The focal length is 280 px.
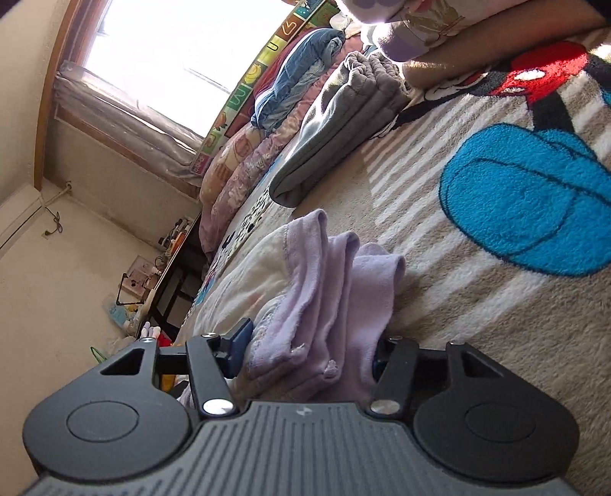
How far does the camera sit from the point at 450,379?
6.2cm

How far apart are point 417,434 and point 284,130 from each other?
117.4 cm

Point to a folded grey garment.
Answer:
(343, 133)

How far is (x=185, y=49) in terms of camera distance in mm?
1240

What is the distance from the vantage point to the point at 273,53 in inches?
48.15

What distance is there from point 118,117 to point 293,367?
2.00 m

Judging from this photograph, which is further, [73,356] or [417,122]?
[73,356]

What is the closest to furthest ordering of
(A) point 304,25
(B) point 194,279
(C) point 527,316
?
(C) point 527,316
(A) point 304,25
(B) point 194,279

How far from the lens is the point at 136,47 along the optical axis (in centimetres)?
118.8

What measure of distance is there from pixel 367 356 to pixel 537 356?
6.4 centimetres

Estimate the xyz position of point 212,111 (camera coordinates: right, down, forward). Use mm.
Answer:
(-545, -889, 1506)

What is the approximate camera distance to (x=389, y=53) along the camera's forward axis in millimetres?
203

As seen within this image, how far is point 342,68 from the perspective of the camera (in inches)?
11.70

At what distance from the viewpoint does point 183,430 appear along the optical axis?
4.5cm

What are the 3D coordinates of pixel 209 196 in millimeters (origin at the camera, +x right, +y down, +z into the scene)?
(-499, -329, 1452)

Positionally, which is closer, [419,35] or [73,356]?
[419,35]

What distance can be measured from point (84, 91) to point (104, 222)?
1.19 metres

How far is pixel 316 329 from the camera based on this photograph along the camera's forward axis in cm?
11.2
